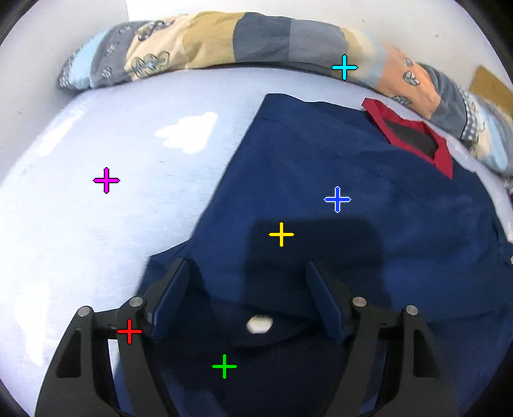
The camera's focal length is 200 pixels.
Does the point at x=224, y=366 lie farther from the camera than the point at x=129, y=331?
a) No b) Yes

b) Yes

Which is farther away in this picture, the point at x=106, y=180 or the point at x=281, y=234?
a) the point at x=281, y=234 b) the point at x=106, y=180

b) the point at x=106, y=180

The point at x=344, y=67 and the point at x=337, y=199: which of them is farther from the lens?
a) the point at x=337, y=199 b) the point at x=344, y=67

b) the point at x=344, y=67

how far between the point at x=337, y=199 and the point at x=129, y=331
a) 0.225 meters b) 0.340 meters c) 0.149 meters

c) 0.149 meters

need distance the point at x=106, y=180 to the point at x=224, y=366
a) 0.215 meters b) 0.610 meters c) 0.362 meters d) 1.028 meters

a) 0.215 meters

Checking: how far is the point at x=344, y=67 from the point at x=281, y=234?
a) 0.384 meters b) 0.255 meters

a) 0.384 meters

